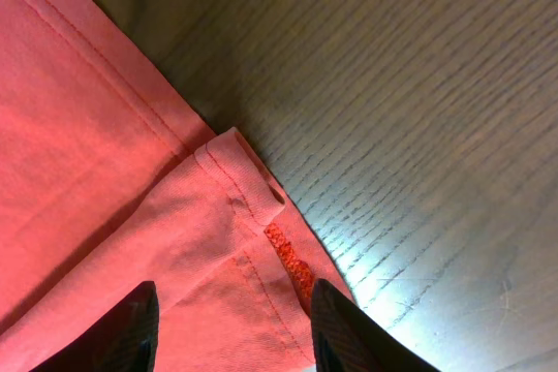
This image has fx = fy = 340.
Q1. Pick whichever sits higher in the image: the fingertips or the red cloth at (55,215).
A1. The red cloth at (55,215) is higher in the image.

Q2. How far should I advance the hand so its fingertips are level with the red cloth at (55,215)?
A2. Approx. 60 millimetres.

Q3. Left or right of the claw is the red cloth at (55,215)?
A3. For the red cloth at (55,215), it's left.

